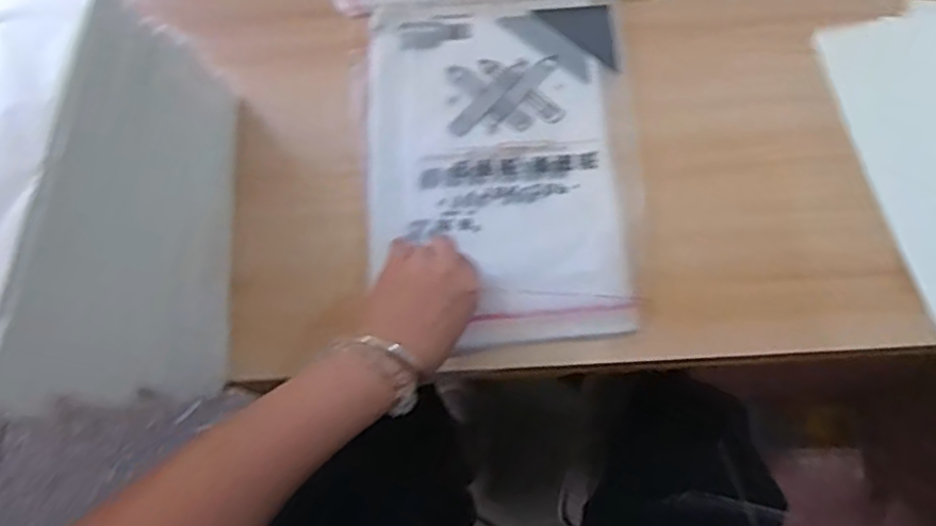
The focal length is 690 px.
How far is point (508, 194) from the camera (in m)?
0.581
